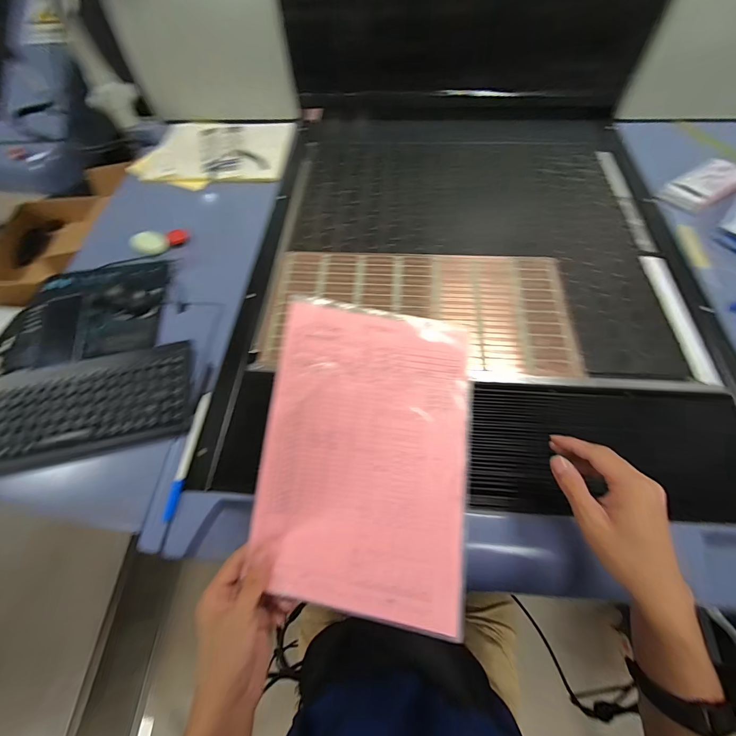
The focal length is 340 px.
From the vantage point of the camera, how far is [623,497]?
0.984 ft

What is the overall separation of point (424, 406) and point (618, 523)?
7.85 inches

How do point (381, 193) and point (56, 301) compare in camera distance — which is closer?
point (56, 301)

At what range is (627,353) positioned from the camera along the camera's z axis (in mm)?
543

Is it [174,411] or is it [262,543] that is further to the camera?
[174,411]

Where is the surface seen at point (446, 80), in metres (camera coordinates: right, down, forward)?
(0.334, -1.224, 1.438)

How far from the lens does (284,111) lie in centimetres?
90.4

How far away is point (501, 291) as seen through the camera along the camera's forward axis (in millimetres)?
595

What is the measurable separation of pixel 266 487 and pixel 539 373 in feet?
1.392

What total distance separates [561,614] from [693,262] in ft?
2.489

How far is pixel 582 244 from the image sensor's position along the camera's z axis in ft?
2.082

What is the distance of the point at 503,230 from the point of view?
679mm

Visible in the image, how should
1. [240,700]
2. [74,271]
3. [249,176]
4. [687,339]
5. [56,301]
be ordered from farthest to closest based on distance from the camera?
[249,176] → [74,271] → [56,301] → [687,339] → [240,700]

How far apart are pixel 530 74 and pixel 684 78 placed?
68.3 cm

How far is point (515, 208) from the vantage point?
0.692 m

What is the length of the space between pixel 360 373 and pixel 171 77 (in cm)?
99.7

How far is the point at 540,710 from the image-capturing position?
1078mm

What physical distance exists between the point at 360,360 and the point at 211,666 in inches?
11.99

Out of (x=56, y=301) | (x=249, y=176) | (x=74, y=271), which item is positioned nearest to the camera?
(x=56, y=301)

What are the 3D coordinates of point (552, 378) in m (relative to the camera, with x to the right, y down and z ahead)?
(0.281, 0.016, 0.513)

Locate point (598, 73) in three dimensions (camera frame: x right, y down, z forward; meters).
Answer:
(0.783, -1.001, 1.145)

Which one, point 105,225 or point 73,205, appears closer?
point 105,225

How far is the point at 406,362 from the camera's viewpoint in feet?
1.268
